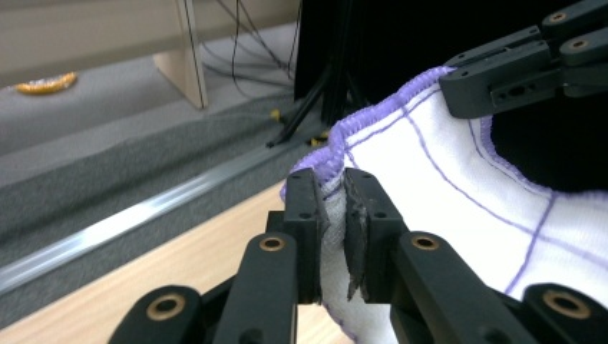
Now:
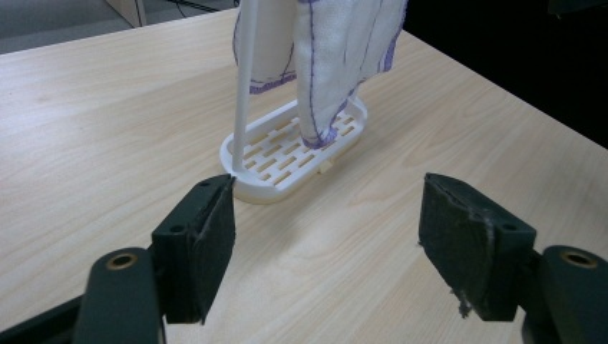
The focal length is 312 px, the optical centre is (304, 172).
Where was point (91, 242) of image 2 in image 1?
out of view
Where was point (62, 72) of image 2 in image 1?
hidden
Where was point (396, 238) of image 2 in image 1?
out of view
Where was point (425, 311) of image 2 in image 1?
out of view
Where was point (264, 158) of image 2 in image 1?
out of view
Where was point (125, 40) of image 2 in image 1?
[205, 241]
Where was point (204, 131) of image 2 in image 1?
out of view
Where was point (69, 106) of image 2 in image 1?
out of view
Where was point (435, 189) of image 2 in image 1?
on the gripper
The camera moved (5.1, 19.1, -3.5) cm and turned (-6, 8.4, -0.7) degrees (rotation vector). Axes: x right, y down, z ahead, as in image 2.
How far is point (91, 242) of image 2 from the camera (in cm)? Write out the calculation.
Match in image 1: out of view, so can't triangulate
Depth by eye: about 20.7 cm
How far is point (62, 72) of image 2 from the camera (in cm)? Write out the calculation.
Match in image 1: hidden, so can't triangulate
Depth by eye: about 30.4 cm
